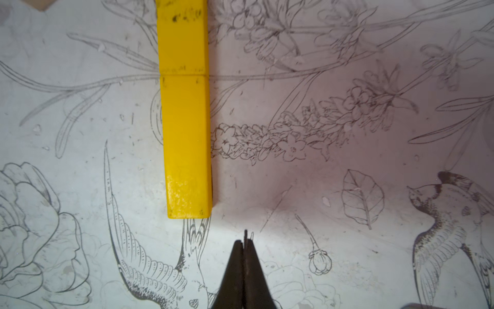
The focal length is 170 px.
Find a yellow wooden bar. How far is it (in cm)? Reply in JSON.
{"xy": [182, 15], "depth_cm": 11.0}
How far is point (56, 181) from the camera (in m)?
0.133
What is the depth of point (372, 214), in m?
0.140
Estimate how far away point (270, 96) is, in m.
0.128
